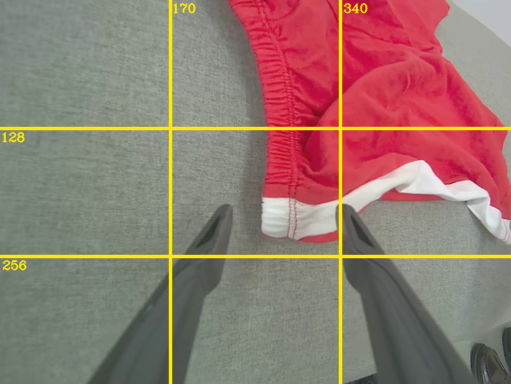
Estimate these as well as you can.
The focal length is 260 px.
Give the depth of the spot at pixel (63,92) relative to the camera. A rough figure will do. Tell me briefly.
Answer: About 112 millimeters from the camera.
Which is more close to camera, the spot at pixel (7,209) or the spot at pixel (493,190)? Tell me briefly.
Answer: The spot at pixel (7,209), I think.
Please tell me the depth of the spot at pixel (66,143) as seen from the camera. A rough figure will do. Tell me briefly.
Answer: Roughly 111 millimeters.
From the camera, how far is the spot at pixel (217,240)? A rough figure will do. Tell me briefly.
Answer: That's 87 millimeters.
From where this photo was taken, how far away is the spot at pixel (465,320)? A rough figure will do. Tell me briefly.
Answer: 202 millimeters from the camera.
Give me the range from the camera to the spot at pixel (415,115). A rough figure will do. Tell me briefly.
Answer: The camera is 183 millimeters from the spot at pixel (415,115).
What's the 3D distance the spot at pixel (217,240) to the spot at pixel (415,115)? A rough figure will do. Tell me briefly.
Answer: It's about 180 millimeters.
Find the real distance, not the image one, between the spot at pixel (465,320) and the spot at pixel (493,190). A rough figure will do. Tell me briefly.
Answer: Just about 115 millimeters.
